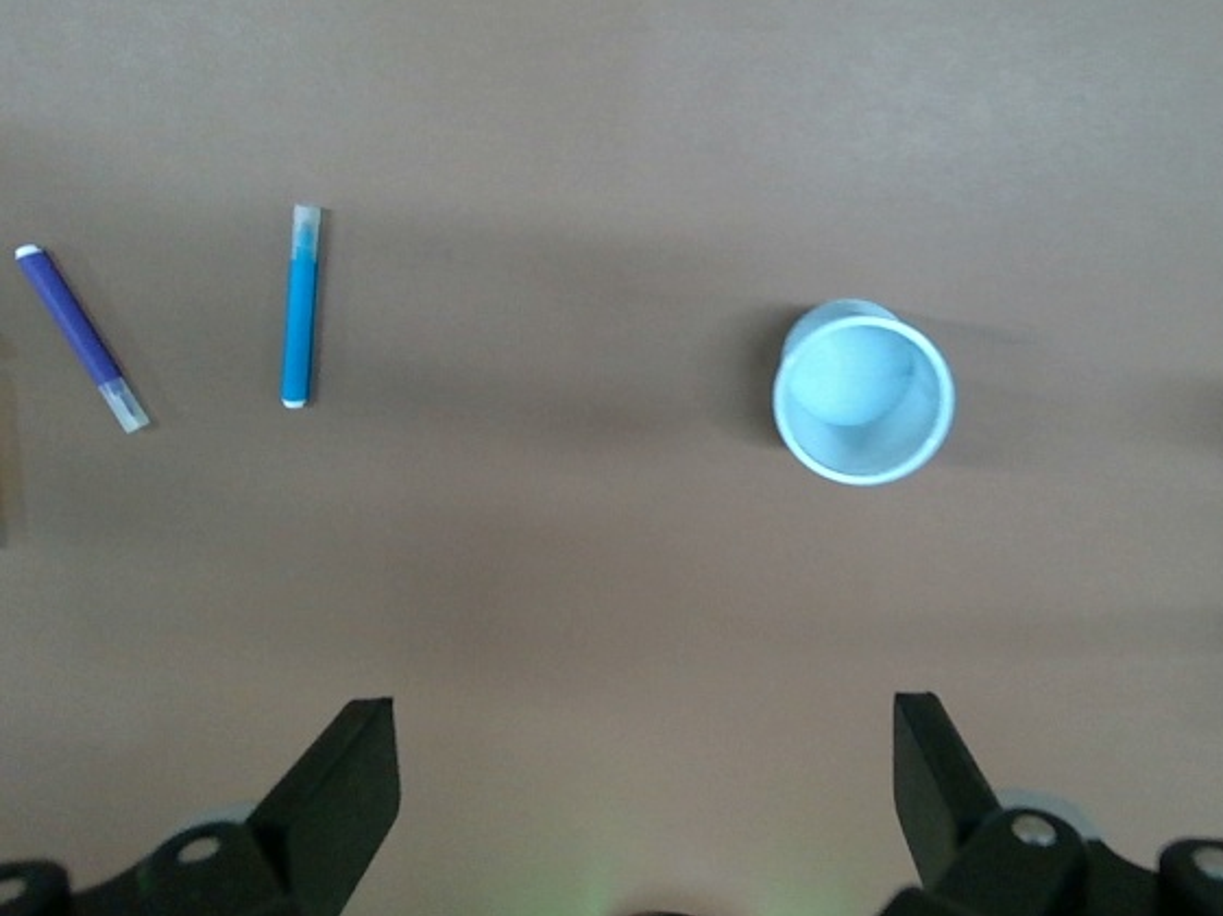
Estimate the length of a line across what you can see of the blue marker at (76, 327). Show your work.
Real size ≈ 13.3 cm
Edge pixels: (25, 246), (141, 429)
Size in pixels = √((141 - 25)² + (429 - 246)²) = 217 px
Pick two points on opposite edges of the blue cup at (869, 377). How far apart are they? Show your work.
Real size ≈ 9.2 cm
Edge pixels: (842, 480), (887, 311)
Size in pixels = √((887 - 842)² + (480 - 311)²) = 175 px
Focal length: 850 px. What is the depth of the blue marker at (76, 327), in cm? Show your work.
Depth = focal length × real size / size in pixels = 850 × 13.3 / 217 = 52.1 cm
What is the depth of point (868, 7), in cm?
47.0
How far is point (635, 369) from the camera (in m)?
0.537
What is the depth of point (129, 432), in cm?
57.6
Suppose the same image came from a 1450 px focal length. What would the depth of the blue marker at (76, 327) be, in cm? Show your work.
Depth = focal length × real size / size in pixels = 1450 × 13.3 / 217 = 88.9 cm
